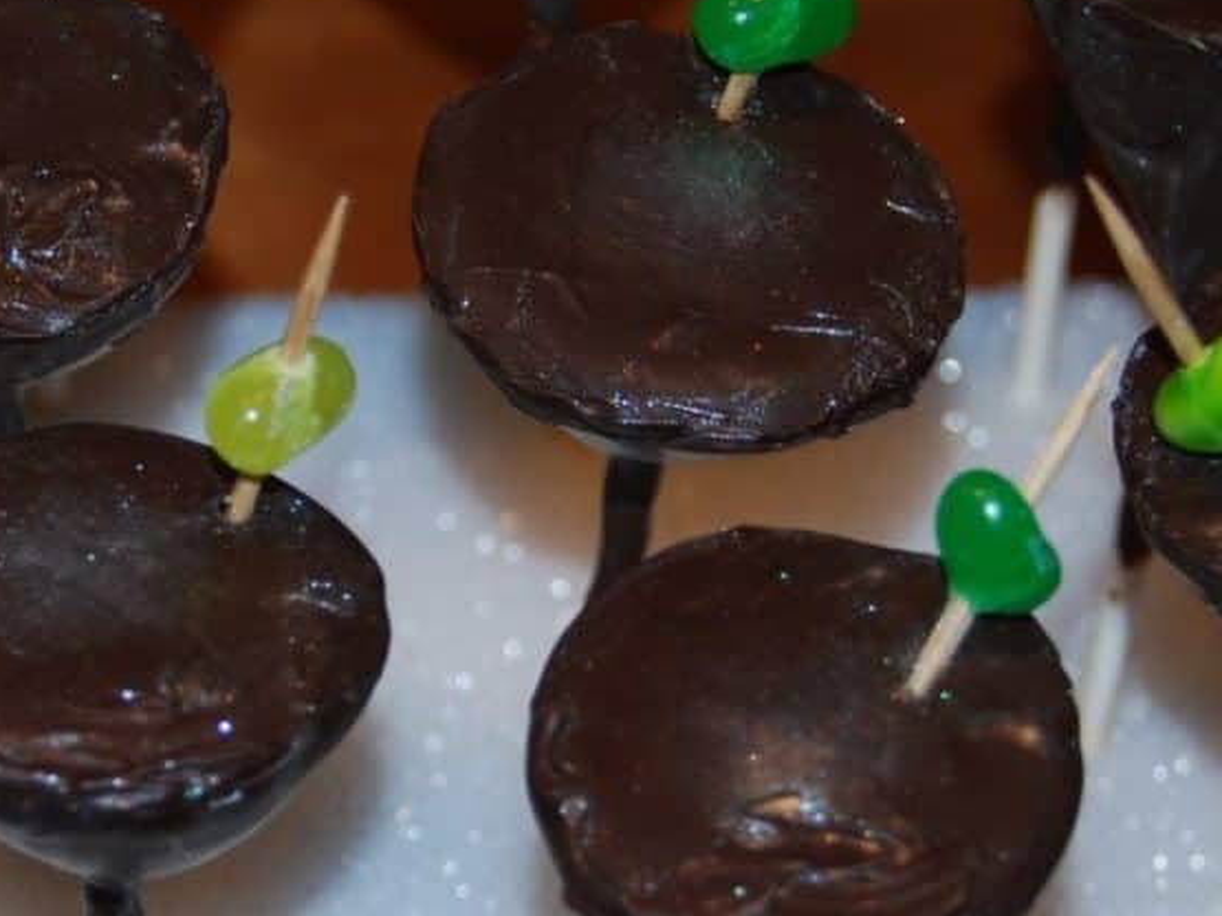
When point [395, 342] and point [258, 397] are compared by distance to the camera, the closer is point [258, 397].
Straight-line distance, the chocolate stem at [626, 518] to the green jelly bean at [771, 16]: six centimetres.
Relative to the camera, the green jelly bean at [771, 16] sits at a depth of forty-nine centimetres.
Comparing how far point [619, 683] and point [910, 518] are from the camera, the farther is point [910, 518].
